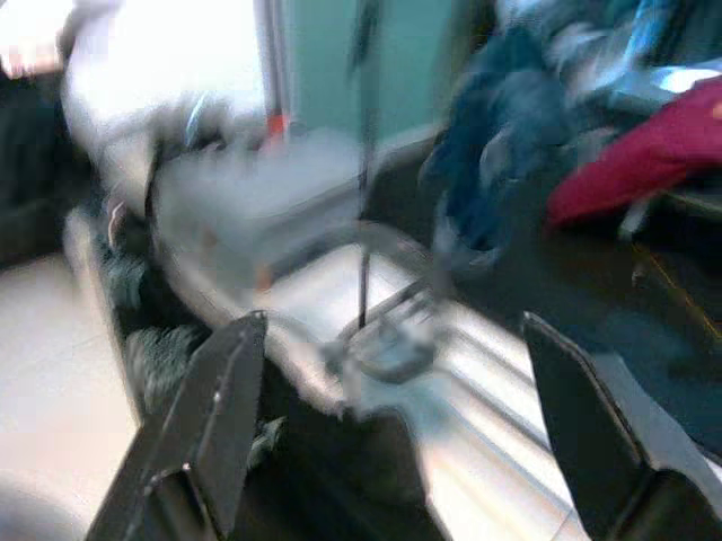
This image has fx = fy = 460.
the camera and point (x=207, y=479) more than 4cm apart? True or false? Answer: True.
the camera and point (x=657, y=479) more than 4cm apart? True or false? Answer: True.
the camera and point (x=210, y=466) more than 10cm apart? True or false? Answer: False.
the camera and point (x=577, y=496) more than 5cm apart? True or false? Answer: True.
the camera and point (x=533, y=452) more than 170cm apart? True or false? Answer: False.
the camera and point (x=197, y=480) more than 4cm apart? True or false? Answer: True.
